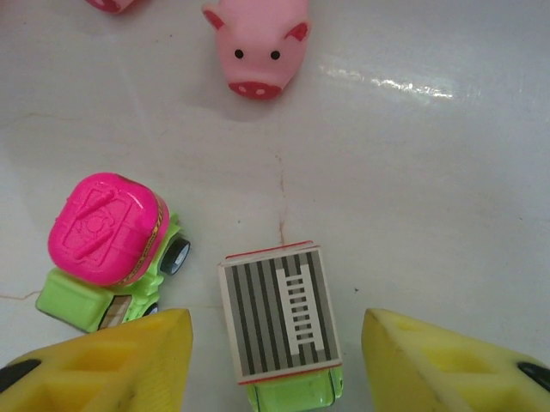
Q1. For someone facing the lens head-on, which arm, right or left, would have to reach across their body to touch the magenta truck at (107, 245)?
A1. left

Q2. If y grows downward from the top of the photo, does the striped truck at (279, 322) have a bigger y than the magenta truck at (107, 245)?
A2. yes

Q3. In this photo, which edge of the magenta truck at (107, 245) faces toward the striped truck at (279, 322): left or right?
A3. right

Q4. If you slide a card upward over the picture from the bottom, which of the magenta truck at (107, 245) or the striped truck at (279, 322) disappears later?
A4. the magenta truck

